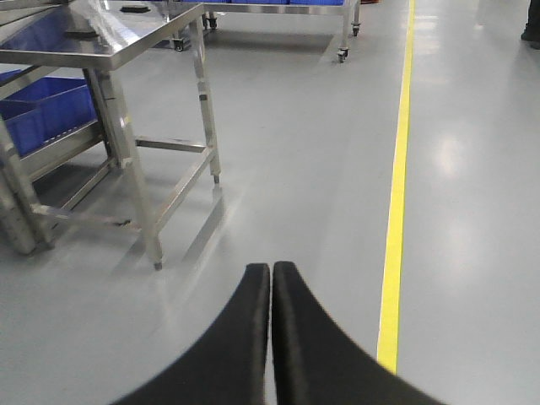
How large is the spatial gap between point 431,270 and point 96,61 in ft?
4.091

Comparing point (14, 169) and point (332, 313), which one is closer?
point (332, 313)

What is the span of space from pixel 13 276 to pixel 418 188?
166.4 cm

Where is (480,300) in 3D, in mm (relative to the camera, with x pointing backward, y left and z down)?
(-1361, -683, 363)

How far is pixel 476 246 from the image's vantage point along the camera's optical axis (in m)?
1.566

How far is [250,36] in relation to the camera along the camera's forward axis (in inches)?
157.31

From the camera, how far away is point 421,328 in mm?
1280

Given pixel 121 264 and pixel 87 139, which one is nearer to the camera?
pixel 121 264

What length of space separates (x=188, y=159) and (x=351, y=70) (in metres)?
1.617

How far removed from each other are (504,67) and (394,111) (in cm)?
120.8

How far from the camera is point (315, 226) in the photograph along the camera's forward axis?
168.6 centimetres

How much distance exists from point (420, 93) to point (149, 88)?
186.5 cm

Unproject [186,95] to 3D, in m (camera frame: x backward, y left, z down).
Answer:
(-2.853, 0.570, -0.638)

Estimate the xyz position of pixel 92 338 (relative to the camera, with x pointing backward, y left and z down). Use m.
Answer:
(-1.290, 0.543, 0.461)

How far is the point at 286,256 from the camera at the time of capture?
1548 mm

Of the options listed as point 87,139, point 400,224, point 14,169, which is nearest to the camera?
point 14,169

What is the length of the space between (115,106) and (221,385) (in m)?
1.170

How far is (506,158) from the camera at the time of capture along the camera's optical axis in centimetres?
207.8

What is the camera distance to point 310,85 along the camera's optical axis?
9.642ft

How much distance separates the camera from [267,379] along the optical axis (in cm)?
115.4

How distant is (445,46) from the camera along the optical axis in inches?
140.14

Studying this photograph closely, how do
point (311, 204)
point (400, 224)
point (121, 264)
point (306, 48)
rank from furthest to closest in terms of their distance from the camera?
point (306, 48) → point (311, 204) → point (400, 224) → point (121, 264)

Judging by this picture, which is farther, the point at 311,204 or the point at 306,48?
the point at 306,48
